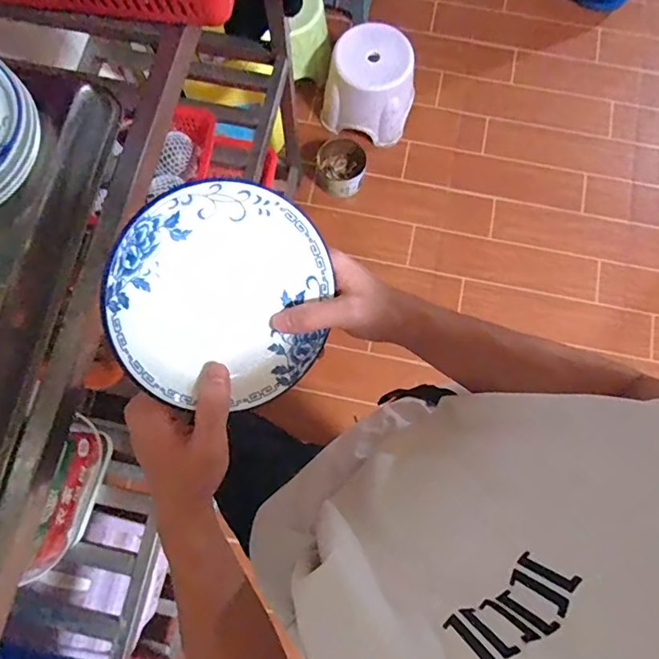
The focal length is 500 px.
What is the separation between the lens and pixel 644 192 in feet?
5.10

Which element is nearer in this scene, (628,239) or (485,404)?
(485,404)

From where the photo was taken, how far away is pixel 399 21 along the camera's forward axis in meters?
1.70

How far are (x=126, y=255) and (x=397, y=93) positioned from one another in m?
1.34

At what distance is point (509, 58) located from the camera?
159.4 centimetres

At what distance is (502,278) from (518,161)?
40.6cm

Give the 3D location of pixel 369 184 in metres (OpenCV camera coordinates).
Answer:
(0.129, -0.461, 1.578)

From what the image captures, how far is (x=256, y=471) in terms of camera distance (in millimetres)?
760

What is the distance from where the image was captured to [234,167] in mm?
1014

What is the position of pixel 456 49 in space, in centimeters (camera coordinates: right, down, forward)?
(42.0, -92.6, 163.8)

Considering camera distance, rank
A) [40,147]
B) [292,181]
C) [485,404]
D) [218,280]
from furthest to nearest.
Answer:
[292,181]
[40,147]
[485,404]
[218,280]

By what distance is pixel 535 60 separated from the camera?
1569 mm

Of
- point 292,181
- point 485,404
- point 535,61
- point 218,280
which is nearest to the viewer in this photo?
point 218,280

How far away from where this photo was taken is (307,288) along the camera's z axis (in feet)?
1.24

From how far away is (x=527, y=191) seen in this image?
1565 millimetres

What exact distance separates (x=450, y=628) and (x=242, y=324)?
0.764 feet

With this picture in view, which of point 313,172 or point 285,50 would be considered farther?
point 313,172

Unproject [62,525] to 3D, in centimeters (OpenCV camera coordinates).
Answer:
(-40.1, 29.5, 74.4)

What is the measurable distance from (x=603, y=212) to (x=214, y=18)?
1.38 meters

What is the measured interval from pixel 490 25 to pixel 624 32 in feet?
1.45

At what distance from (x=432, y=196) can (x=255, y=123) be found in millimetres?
745

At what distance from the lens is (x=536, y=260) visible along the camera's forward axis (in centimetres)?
149.3

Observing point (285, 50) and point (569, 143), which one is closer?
point (285, 50)
